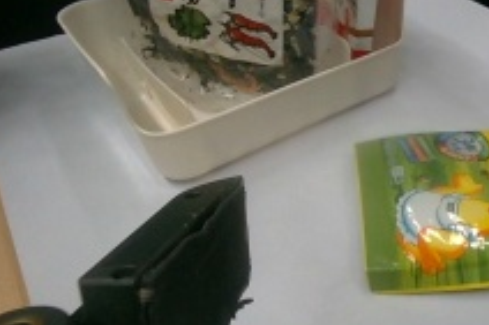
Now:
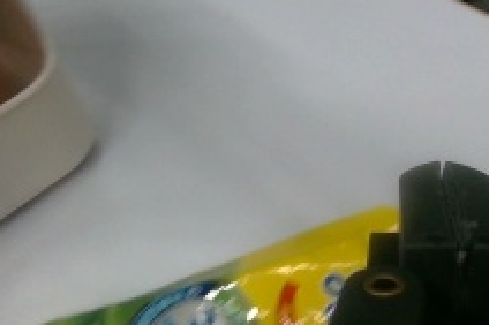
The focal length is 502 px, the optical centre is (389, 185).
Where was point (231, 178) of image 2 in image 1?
[463, 107]
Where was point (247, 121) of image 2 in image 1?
[469, 87]
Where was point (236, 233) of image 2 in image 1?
[468, 127]
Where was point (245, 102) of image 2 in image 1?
[467, 80]
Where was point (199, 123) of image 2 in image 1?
[443, 84]
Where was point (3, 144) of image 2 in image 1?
[378, 65]
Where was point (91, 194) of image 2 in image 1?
[394, 103]
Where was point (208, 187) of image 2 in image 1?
[452, 109]
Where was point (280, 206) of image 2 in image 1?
out of view
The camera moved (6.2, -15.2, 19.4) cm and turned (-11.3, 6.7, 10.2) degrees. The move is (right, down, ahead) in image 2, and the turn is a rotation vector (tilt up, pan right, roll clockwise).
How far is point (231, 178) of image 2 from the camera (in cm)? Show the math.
In image 1: (463, 107)
Lens distortion: small
Without the rotation = (463, 107) rotated by (11.3, -6.7, -10.2) degrees = (382, -5)
Shift in y = -5 - 178 = -183 px
Pixels from centre = -5 - 185 = -190 px
Depth = (focal length · move down - pixels from centre · move ahead) / shift = (502 · (-15.2) - (-190) · 19.4) / (-183) = (-7630.4 - (-3686)) / (-183) = -3944.4 / (-183) = 21.6 cm
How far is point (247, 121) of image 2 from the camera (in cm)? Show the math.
In image 1: (469, 87)
Lens distortion: small
Without the rotation = (469, 87) rotated by (11.3, -6.7, -10.2) degrees = (384, -28)
Shift in y = -28 - 121 = -149 px
Pixels from centre = -28 - 185 = -213 px
Depth = (focal length · move down - pixels from centre · move ahead) / shift = (502 · (-15.2) - (-213) · 19.4) / (-149) = (-7630.4 - (-4132.2)) / (-149) = -3498.2 / (-149) = 23.5 cm
